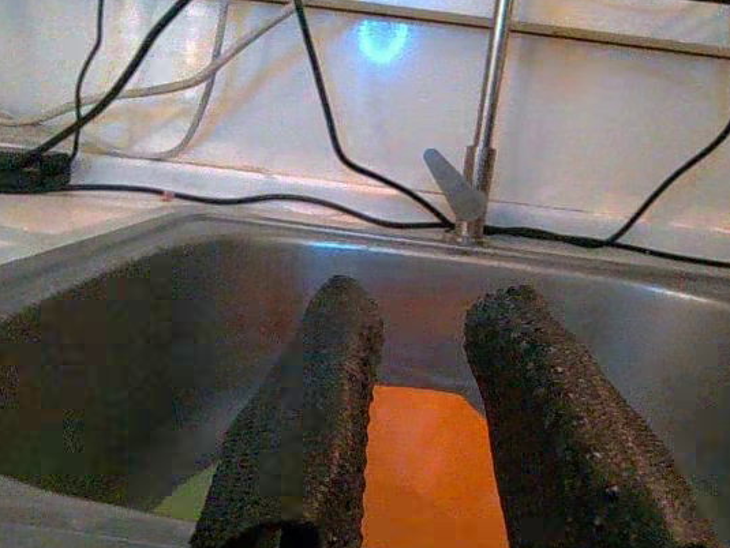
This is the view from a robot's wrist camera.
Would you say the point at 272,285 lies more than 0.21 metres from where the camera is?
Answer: yep
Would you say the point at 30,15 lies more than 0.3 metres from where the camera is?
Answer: yep
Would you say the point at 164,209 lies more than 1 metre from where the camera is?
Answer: nope
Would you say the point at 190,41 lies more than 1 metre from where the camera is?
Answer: nope
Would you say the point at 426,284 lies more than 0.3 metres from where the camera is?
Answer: yep
